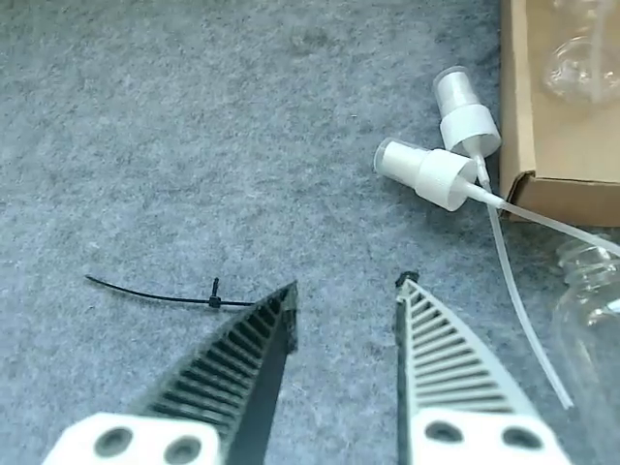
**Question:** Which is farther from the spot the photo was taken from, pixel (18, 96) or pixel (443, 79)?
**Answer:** pixel (18, 96)

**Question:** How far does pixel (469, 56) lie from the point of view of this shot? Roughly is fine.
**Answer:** approximately 0.22 m

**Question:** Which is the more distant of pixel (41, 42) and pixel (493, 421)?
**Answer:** pixel (41, 42)

